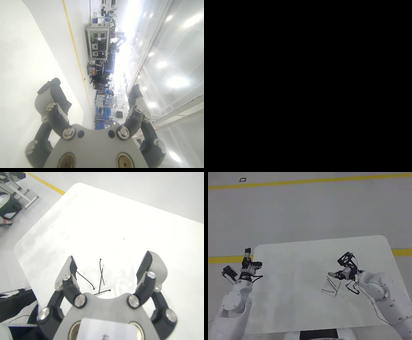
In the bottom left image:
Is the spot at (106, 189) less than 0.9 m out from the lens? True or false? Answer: false
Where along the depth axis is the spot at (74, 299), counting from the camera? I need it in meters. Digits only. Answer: 0.061
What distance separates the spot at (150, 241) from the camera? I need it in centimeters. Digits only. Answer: 26.7
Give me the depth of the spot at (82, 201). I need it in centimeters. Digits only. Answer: 42.8
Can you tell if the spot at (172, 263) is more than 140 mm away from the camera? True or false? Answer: true
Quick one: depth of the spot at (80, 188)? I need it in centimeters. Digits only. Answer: 47.2
